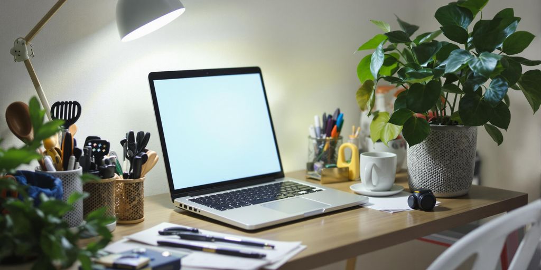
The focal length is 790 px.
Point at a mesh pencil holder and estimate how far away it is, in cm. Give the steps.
Position in the image: (70, 189)
Endpoints: (65, 171), (77, 225)
Size in the image = sqrt((77 - 65)^2 + (225 - 171)^2) = 55 px
True size ≈ 8.8 cm
Depth = focal length * true size / size in the image = 790 * 8.8 / 55 = 126.4 cm
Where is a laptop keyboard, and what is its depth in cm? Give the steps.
Position in the image: (254, 195)
Endpoints: (188, 200), (320, 188)
Size in the image = sqrt((320 - 188)^2 + (200 - 188)^2) = 133 px
True size ≈ 24.3 cm
Depth = focal length * true size / size in the image = 790 * 24.3 / 133 = 144.3 cm
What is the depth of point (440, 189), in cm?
148.0
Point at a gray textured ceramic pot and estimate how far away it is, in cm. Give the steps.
Position in the image: (444, 161)
Endpoints: (412, 189), (472, 126)
Size in the image = sqrt((472 - 412)^2 + (189 - 126)^2) = 87 px
True size ≈ 16.2 cm
Depth = focal length * true size / size in the image = 790 * 16.2 / 87 = 147.1 cm
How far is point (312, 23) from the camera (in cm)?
176.7
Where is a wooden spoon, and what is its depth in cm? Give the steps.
Position in the image: (21, 124)
Endpoints: (11, 103), (44, 170)
Size in the image = sqrt((44 - 11)^2 + (170 - 103)^2) = 75 px
True size ≈ 11.8 cm
Depth = focal length * true size / size in the image = 790 * 11.8 / 75 = 124.3 cm
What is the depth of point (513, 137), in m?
1.754
